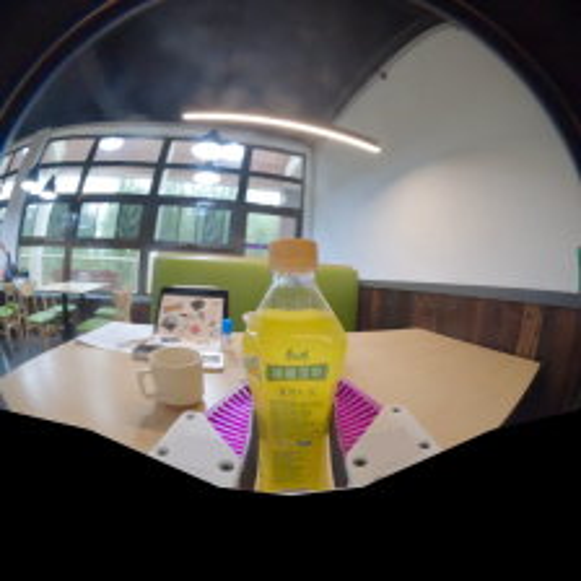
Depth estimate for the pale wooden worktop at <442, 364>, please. approximately 0.48 metres
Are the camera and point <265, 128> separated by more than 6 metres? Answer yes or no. no
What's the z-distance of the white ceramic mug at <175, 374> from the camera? approximately 0.25 metres
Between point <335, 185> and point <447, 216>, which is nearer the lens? point <447, 216>
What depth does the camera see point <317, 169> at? approximately 2.84 metres
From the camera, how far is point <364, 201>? approximately 1.77 metres
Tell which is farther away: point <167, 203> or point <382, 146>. point <167, 203>
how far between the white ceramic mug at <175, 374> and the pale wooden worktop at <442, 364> approximately 0.61 metres
